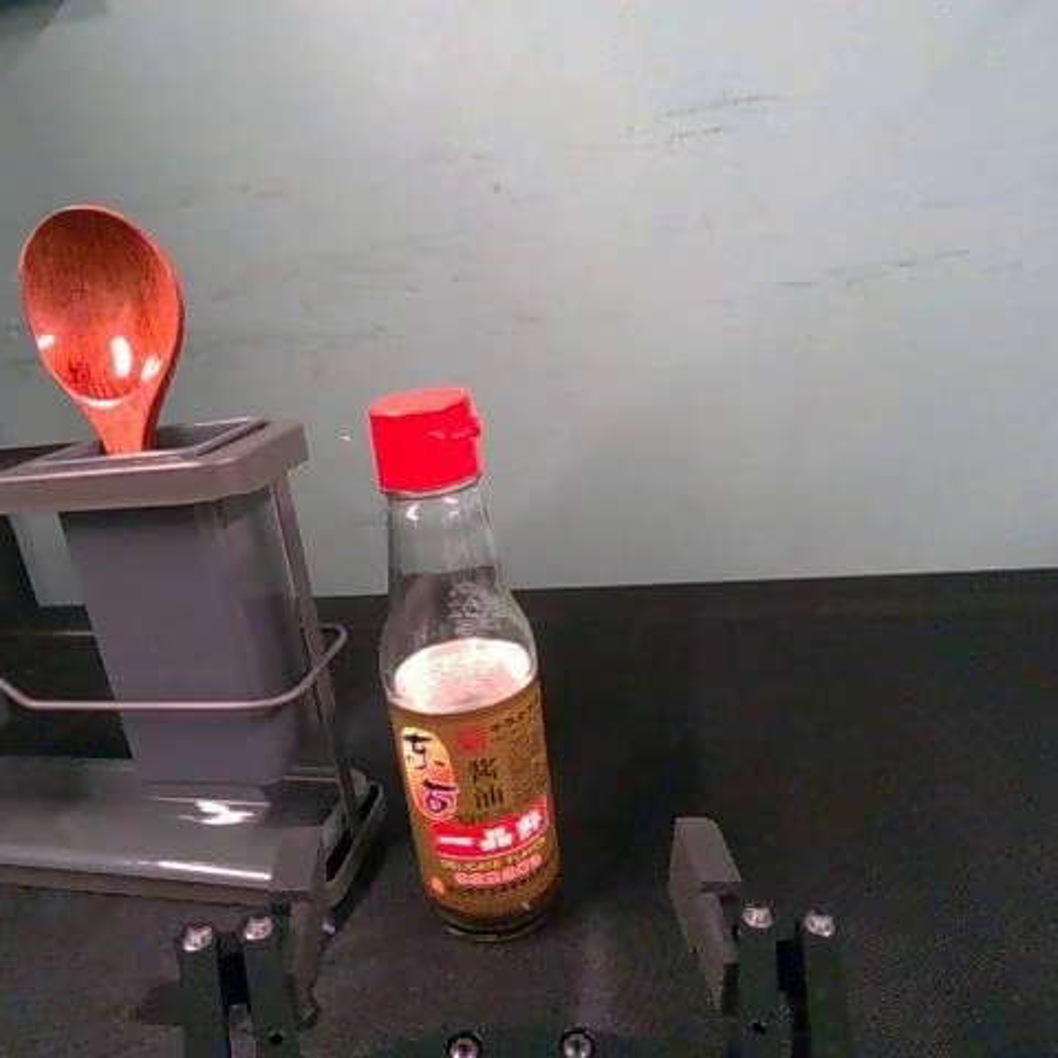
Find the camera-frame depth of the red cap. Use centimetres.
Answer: The red cap sits 23.1 cm from the camera.
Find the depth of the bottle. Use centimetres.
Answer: The bottle sits 25.0 cm from the camera.
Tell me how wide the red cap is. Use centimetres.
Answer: The real-world width of the red cap is close to 3.0 cm.
